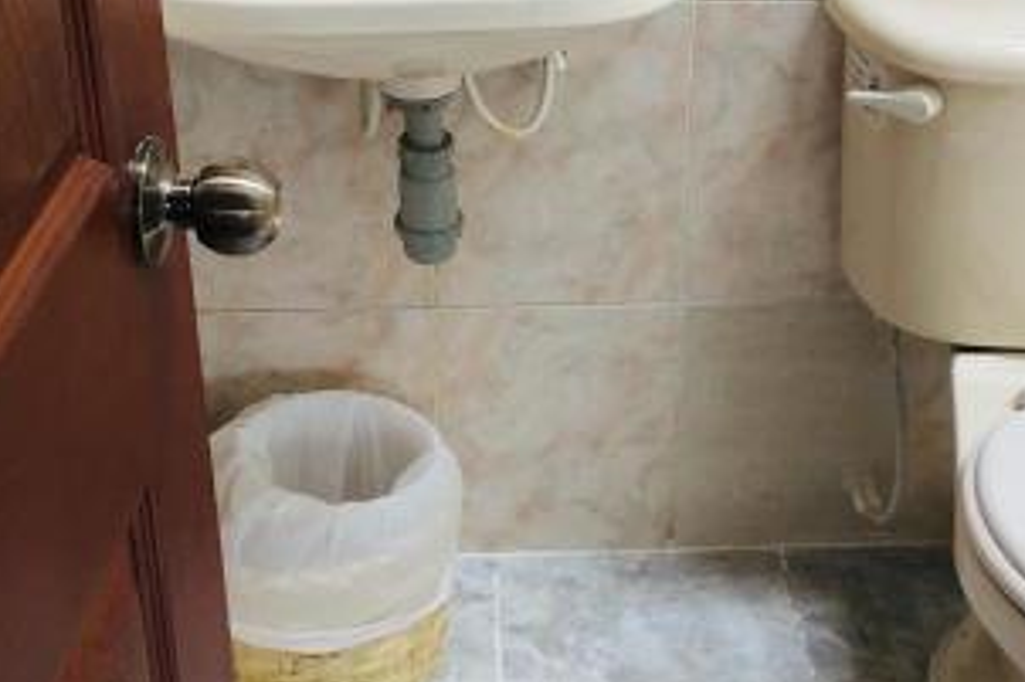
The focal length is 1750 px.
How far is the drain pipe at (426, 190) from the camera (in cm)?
163.6
